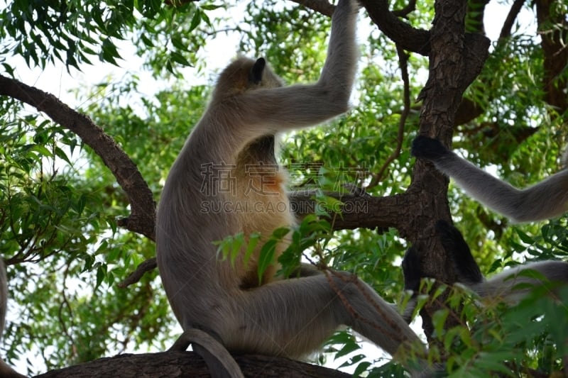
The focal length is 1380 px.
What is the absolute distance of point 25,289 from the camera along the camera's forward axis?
12.0 metres

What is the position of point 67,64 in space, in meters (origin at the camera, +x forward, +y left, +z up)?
(6.75, 1.06, 0.61)

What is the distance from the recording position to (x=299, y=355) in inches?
241

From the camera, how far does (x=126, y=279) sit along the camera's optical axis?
7223 mm

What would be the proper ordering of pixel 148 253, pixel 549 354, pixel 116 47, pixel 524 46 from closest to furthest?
pixel 549 354 → pixel 116 47 → pixel 524 46 → pixel 148 253

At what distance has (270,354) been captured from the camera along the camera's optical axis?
5949 mm

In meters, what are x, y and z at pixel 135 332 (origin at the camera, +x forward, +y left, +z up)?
(15.21, 1.63, -1.58)

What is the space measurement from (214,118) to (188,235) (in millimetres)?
846

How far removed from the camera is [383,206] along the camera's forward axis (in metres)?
6.98

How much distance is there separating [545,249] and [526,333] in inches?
136

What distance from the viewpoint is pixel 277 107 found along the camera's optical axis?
6.93 meters

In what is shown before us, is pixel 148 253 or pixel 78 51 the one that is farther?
pixel 148 253

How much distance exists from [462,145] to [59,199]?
664cm

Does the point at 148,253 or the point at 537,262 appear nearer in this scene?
the point at 537,262

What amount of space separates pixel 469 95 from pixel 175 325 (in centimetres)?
535

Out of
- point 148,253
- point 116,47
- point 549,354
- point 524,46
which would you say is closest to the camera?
point 549,354

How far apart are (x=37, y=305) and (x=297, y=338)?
6.88 meters

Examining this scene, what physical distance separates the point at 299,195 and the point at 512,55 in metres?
4.21

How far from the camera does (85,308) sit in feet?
45.1

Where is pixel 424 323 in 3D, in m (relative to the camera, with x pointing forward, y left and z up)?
(6.45, -0.66, -0.63)

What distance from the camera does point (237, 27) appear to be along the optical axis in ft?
37.2

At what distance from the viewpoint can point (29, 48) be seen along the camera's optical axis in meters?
6.79
